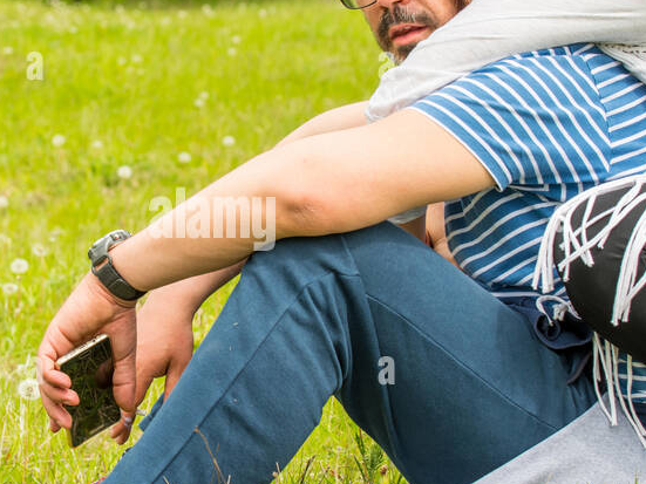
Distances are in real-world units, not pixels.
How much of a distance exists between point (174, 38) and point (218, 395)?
932 centimetres

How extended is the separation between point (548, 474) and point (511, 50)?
69 cm

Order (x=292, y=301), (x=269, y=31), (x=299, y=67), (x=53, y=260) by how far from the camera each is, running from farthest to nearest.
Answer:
(x=269, y=31) > (x=299, y=67) > (x=53, y=260) > (x=292, y=301)

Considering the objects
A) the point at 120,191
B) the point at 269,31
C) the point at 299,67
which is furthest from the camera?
the point at 269,31

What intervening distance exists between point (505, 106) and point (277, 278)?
0.45m

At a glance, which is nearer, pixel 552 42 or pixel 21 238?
pixel 552 42

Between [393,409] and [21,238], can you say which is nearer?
[393,409]

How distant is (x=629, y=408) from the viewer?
211 centimetres

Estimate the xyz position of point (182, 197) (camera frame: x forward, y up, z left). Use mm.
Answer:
(5205, 185, 585)

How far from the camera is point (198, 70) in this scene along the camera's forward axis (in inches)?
361

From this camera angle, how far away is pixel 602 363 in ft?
6.92

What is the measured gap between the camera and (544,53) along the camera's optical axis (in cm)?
209

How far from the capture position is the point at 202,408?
1961 millimetres

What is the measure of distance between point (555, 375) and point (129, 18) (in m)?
11.6

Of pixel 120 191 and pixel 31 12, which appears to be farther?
pixel 31 12

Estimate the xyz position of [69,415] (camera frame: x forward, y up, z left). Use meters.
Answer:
(2.31, -0.32, 0.47)

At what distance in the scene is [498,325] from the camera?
2073mm

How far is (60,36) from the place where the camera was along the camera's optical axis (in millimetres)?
10997

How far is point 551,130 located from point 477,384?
420 mm

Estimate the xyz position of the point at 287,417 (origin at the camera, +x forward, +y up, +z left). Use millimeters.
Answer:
(1989, -278, 56)

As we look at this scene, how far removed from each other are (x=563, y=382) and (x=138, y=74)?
23.7ft

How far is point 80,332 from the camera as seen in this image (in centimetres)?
223

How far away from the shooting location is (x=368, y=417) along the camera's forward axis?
85.5 inches
